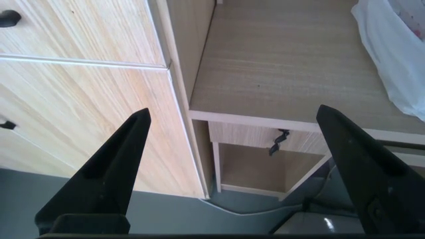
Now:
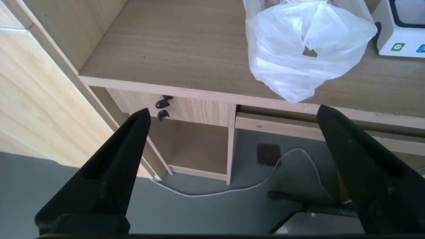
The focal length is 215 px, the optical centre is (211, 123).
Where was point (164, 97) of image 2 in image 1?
[282, 131]
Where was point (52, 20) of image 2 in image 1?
[182, 53]
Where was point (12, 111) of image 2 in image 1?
[83, 143]
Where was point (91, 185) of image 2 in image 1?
on the gripper
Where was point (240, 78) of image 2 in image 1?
[379, 111]
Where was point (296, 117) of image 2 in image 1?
[415, 146]
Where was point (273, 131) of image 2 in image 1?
hidden
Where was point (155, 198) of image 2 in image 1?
[205, 218]
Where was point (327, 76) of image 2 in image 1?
out of view
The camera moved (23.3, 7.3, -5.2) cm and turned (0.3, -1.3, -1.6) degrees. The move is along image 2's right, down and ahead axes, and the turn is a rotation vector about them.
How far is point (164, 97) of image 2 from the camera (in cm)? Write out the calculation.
In image 1: (282, 131)
Lens distortion: small
Corrected for the turn = (282, 131) rotated by (-0.3, 1.3, 1.6) degrees = (287, 134)
Parallax in x = 287 - 164 = 123 px
Pixels from centre = 287 - 211 = 76 px
Depth = (focal length · move right - pixels from centre · move ahead) / parallax = (215 · 23.3 - 76 · (-5.2)) / 123 = (5009.5 - (-395.2)) / 123 = 5404.7 / 123 = 43.9 cm
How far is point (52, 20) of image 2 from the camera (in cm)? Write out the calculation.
In image 1: (182, 53)
Lens distortion: small
Corrected for the turn = (182, 53) rotated by (-0.3, 1.3, 1.6) degrees = (189, 54)
Parallax in x = 189 - 52 = 137 px
Pixels from centre = 189 - 211 = -22 px
Depth = (focal length · move right - pixels from centre · move ahead) / parallax = (215 · 23.3 - (-22) · (-5.2)) / 137 = (5009.5 - 114.4) / 137 = 4895.1 / 137 = 35.7 cm
